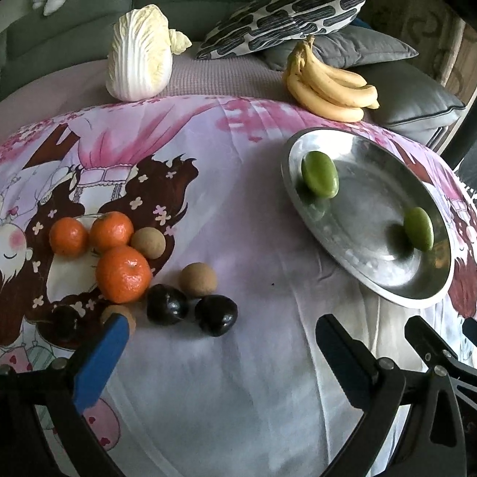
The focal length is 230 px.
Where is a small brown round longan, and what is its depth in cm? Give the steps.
Location: (198, 280)
Edges: (179, 286), (215, 274)
Apparent size = sqrt((215 - 179)^2 + (286 - 274)^2) = 38 px
Physical size ≈ 2.7 cm
Depth = focal length * physical size / apparent size = 230 * 2.7 / 38 = 16.3 cm
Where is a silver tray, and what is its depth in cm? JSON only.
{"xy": [359, 226], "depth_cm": 20.3}
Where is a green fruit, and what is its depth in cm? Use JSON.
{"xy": [318, 169], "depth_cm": 19.6}
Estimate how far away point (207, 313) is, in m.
0.145
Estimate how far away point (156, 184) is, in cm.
21.0
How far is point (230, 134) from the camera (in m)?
0.247
